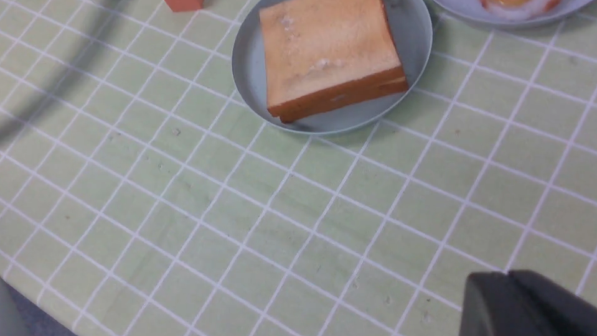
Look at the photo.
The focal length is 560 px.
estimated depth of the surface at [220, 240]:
496 mm
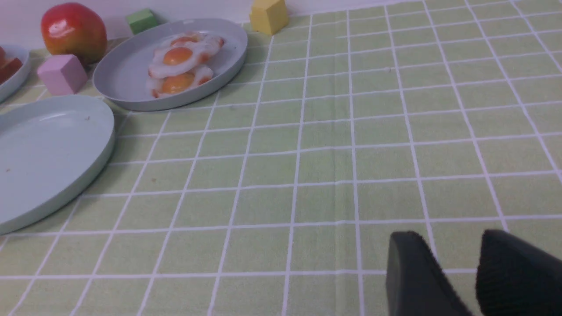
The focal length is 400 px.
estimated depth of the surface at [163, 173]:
388 mm
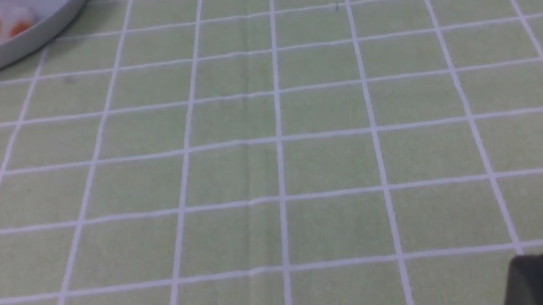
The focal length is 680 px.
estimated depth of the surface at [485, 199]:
339 mm
